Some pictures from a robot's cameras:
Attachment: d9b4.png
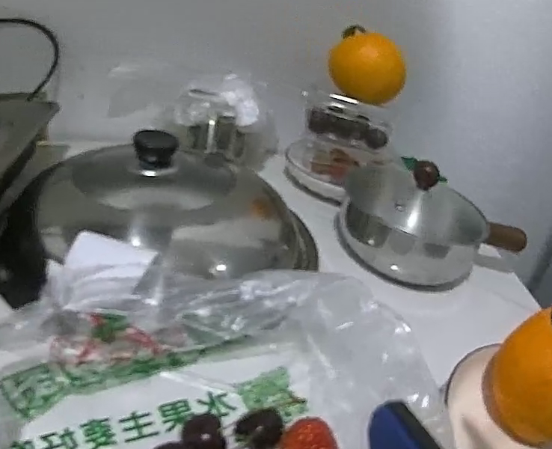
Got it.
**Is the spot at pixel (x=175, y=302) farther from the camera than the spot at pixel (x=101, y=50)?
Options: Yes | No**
No

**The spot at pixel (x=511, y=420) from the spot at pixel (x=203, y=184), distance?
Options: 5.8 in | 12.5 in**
12.5 in

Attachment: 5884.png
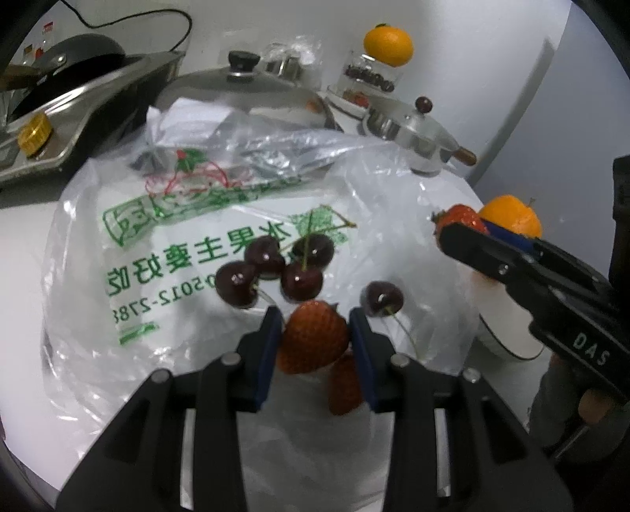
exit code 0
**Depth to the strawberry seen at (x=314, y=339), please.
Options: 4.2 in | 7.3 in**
4.2 in

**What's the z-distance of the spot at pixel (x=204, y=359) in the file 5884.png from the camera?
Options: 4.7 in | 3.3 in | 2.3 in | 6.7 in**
4.7 in

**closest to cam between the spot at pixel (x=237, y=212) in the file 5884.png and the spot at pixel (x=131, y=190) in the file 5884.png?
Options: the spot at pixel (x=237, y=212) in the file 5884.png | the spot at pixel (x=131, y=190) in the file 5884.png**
the spot at pixel (x=131, y=190) in the file 5884.png

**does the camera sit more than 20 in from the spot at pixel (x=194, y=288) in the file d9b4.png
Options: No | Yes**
No

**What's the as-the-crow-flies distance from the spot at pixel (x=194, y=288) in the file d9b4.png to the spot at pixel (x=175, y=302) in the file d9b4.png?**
0.6 in.

